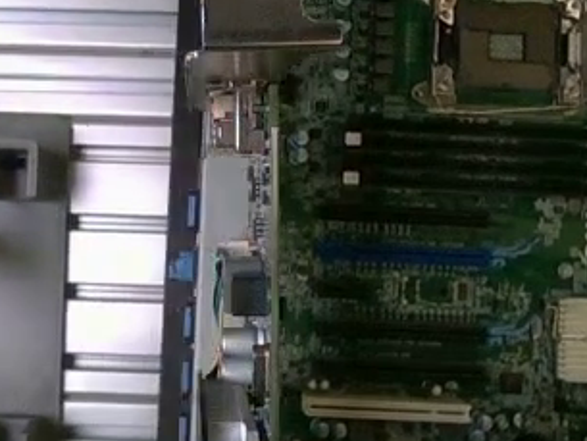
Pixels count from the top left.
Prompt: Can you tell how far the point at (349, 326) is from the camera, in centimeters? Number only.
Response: 41.8

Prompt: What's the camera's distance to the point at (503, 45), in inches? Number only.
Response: 17.1

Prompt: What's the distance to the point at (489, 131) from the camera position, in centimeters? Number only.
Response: 43.2

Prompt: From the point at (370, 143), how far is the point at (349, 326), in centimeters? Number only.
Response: 9.9

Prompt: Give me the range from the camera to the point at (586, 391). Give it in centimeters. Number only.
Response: 43.6

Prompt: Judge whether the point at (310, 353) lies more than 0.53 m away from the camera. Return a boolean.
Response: False

